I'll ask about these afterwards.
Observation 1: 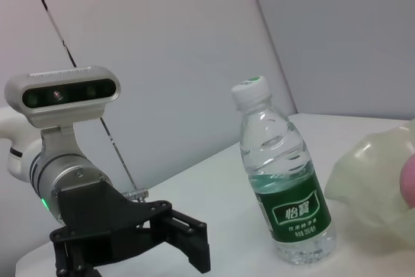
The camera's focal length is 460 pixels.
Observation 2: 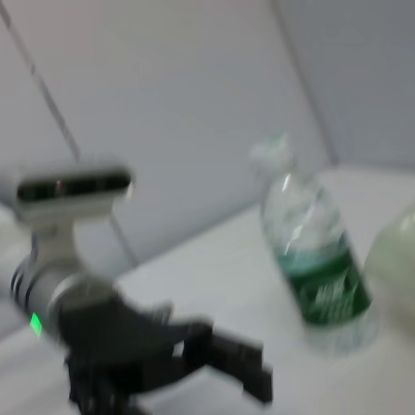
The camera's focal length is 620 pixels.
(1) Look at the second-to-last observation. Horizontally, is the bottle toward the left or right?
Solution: Right
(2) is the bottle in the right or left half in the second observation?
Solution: Right
